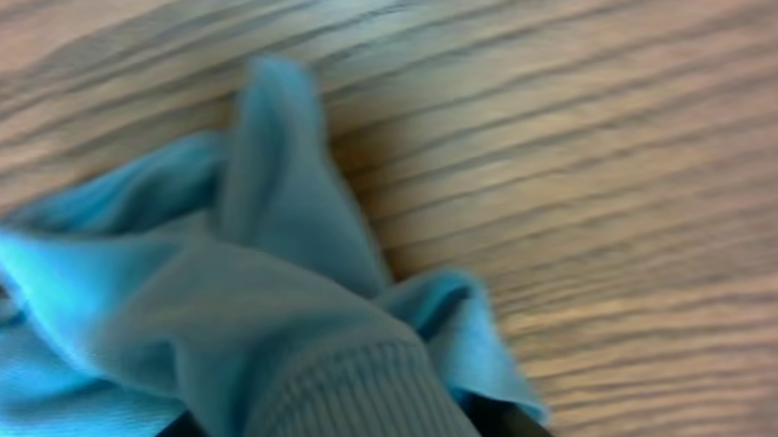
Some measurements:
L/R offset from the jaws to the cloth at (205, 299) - Left 1 inch
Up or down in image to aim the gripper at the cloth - Up
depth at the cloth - 4 inches
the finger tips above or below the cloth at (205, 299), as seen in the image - Below
